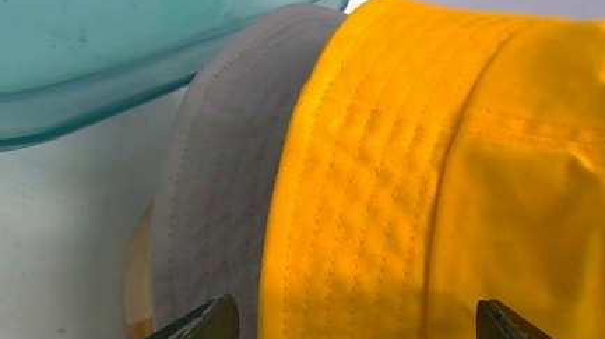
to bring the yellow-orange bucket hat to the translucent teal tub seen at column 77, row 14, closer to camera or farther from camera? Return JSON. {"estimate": "farther"}
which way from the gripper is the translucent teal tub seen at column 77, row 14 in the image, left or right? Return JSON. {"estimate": "left"}
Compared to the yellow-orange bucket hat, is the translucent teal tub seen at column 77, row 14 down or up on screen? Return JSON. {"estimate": "up"}
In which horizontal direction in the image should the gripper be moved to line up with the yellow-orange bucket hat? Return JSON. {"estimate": "right"}
